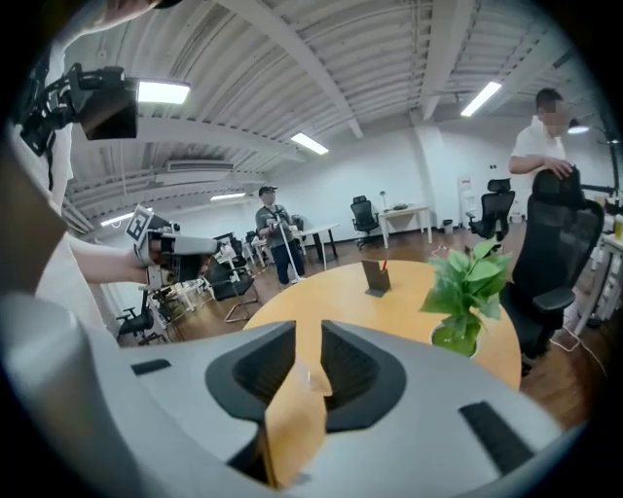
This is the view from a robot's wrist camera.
Calculate the distance from the card stand seen at (377, 277) to the surface at (292, 315). (Unit: metres)
=> 0.40
which of the surface at (345, 120) and the surface at (292, 315) does the camera see from farther away
=> surface at (345, 120)
Depth of the surface at (429, 140) from the viewer? (Unit: metres)
=> 2.31
Find the distance between the card stand seen at (377, 277) and the camera. (Unit: metres)
=> 0.56
Looking at this photo, what's the depth of the surface at (307, 341)? (Unit: metres)
=> 0.45
Quick check: how far is the surface at (345, 120) from the surface at (413, 254)? (Unit: metres)
=> 2.77
